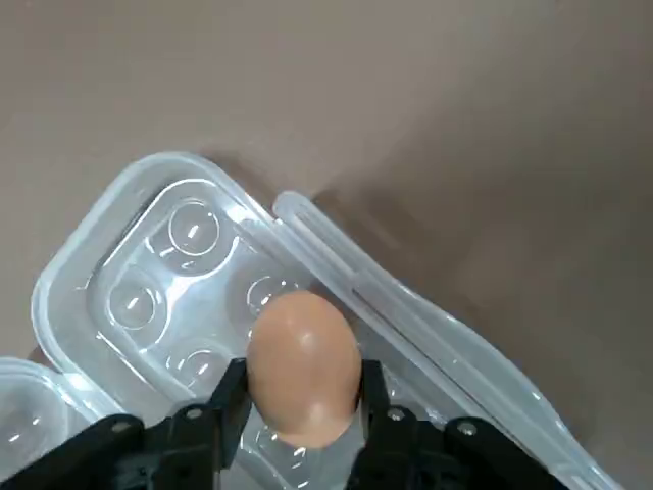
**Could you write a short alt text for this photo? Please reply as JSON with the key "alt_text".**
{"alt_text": "A black robotic gripper around a brown egg above a clear plastic egg carton"}

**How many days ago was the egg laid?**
Can't tell from the photo

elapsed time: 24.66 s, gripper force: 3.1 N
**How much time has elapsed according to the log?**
24.66 s

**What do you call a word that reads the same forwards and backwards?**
A word that reads the same in both directions is called a palindrome.

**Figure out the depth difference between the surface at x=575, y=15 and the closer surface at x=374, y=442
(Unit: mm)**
The extra depth of the surface at x=575, y=15 over the surface at x=374, y=442 is 65 mm.

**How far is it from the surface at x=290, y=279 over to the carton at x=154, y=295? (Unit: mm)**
The distance from the surface at x=290, y=279 to the carton at x=154, y=295 is 65 mm.

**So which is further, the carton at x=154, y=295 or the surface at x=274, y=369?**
Comparing the surface at x=274, y=369 and the carton at x=154, y=295, the more distant object is the carton at x=154, y=295.

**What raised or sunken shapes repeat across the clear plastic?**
Rounded, circular shapes

